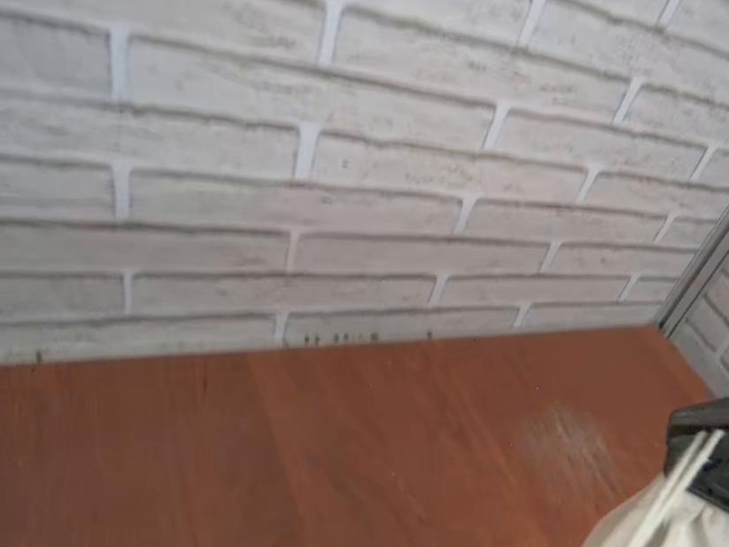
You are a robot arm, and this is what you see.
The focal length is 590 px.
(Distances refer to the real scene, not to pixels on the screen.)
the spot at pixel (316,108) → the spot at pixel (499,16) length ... 163 mm
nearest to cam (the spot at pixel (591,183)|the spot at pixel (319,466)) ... the spot at pixel (319,466)
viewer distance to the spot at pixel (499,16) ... 506 mm
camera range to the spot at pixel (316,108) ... 513 mm
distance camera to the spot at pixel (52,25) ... 435 mm
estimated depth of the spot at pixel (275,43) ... 475 mm
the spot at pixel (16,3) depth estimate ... 423 mm
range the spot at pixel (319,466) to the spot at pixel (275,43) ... 310 mm
